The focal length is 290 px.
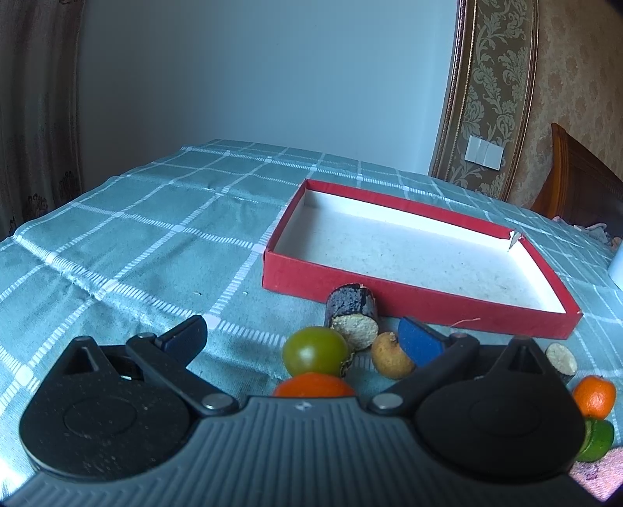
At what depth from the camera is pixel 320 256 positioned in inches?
10.56

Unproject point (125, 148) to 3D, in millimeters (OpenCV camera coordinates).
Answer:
(-596, -333, 804)

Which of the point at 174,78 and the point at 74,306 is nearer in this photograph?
the point at 74,306

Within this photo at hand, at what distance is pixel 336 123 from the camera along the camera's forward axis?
843 millimetres

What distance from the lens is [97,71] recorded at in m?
0.649

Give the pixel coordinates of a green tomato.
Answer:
(314, 350)

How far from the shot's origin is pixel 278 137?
855 mm

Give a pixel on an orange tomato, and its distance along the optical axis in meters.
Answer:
(314,386), 0.112 meters

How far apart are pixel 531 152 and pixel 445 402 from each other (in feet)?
4.342

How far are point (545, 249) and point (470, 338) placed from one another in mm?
506

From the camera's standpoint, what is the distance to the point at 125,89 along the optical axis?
708 millimetres

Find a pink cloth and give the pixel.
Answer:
[600,474]

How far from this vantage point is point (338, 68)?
2.481 ft

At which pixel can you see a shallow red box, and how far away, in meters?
[421, 308], 0.196 meters

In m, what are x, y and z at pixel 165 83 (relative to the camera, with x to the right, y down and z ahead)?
(-0.430, -0.511, 0.727)

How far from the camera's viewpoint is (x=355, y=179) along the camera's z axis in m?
0.530

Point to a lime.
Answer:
(596, 439)

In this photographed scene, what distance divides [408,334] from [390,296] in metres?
0.069

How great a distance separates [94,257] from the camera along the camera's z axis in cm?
21.2

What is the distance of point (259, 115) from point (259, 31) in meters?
0.273

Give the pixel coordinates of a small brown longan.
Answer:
(389, 356)

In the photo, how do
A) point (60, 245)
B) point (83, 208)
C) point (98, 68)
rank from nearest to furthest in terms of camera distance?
point (60, 245), point (83, 208), point (98, 68)

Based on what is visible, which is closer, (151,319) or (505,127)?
(151,319)
